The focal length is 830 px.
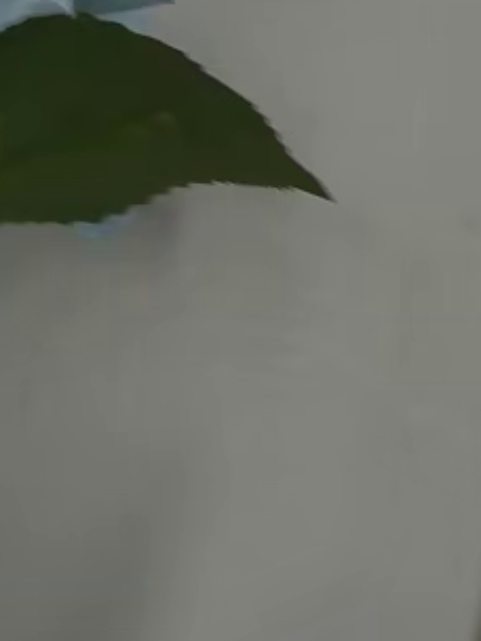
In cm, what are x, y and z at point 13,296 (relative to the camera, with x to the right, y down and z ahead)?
(-6.0, -0.7, 21.7)

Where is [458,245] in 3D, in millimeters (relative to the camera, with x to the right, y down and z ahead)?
(60, -21, 232)

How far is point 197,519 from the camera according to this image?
0.734 feet

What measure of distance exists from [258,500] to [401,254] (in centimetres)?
7.8

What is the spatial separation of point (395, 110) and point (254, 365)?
81 mm

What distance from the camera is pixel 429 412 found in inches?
9.12

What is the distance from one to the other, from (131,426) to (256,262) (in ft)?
0.181

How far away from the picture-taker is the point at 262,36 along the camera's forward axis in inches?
8.82

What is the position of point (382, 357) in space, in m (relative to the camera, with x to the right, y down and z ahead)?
(0.039, 0.010, 0.230)

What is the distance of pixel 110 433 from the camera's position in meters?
0.220

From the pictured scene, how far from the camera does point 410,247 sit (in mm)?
230

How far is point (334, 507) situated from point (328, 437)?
0.019 m

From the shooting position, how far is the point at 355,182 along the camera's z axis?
228mm

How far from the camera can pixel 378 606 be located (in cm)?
23.1

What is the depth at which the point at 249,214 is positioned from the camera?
22.4 cm

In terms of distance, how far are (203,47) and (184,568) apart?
0.140m

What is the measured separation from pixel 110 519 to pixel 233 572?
3.6 cm

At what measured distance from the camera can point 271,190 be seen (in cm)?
22.5
